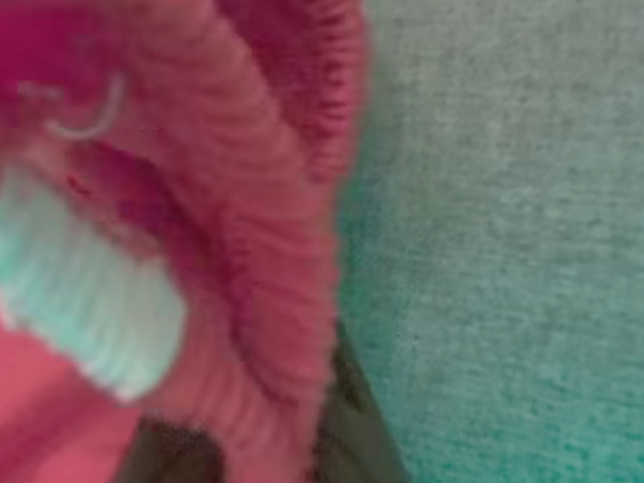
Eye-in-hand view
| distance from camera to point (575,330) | 90 mm |
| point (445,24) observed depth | 101 mm |
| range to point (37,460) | 94 mm |
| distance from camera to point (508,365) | 91 mm |
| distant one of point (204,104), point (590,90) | point (590,90) |
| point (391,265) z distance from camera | 97 mm |
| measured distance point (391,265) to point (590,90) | 34 mm |
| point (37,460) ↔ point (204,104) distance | 56 mm |
